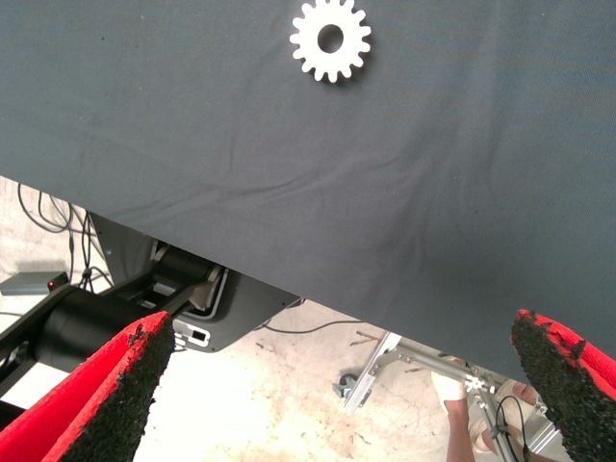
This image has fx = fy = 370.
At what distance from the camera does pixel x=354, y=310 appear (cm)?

Depth: 32.0 centimetres.

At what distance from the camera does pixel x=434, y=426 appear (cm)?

Depth: 141.4 centimetres.

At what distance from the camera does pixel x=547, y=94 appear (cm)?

Depth: 25.1 centimetres.

